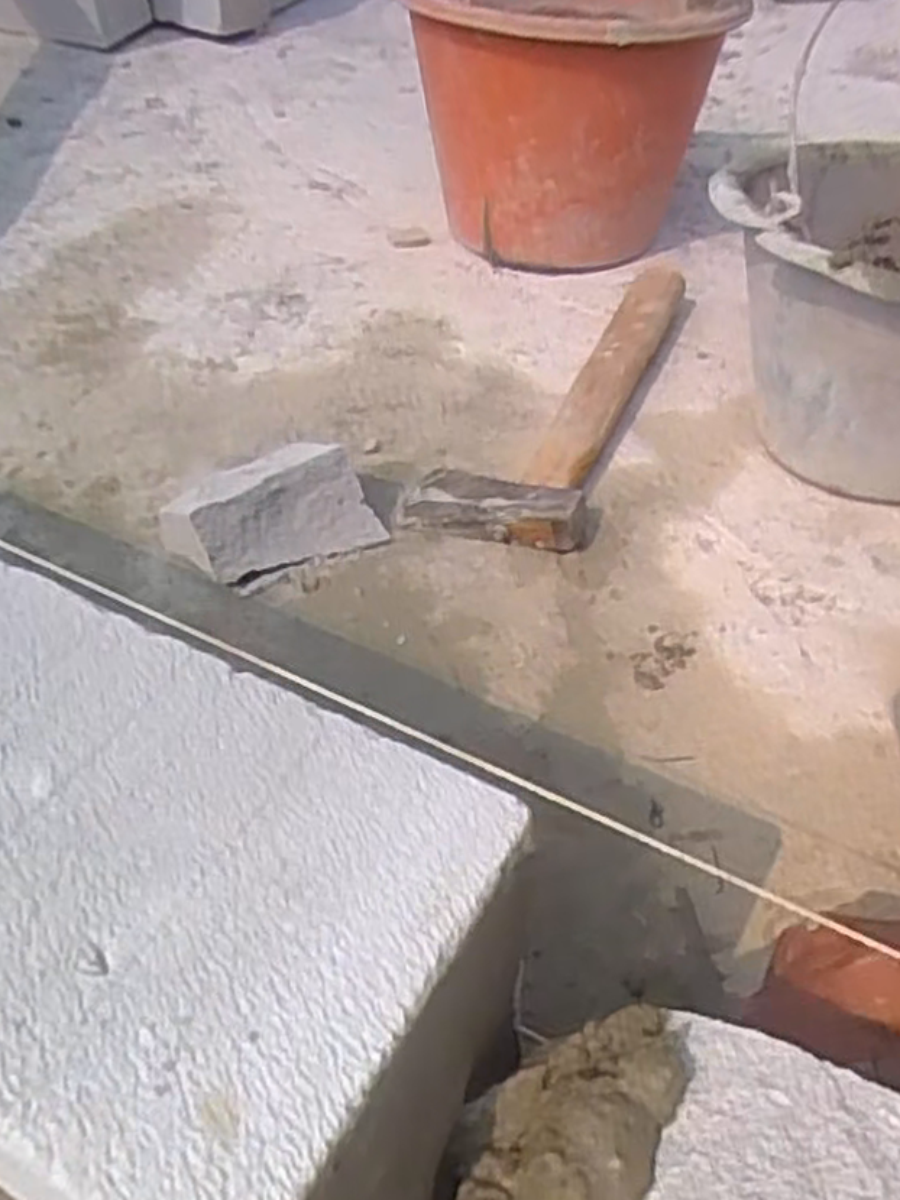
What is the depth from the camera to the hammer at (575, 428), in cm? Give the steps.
Opposite edges: (402, 528), (679, 271)
True size across the line of sight: about 26.7 cm
Size in pixels = sqrt((679 - 402)^2 + (528 - 271)^2) = 378 px
Focal length: about 1020 px
Distance from the camera = focal length * true size / size in pixels = 1020 * 26.7 / 378 = 72.0 cm
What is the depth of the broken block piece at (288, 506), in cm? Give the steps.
Opposite edges: (163, 542), (362, 486)
True size across the line of sight: about 12.2 cm
Size in pixels = sqrt((362 - 163)^2 + (542 - 486)^2) = 207 px
Distance from the camera = focal length * true size / size in pixels = 1020 * 12.2 / 207 = 60.1 cm
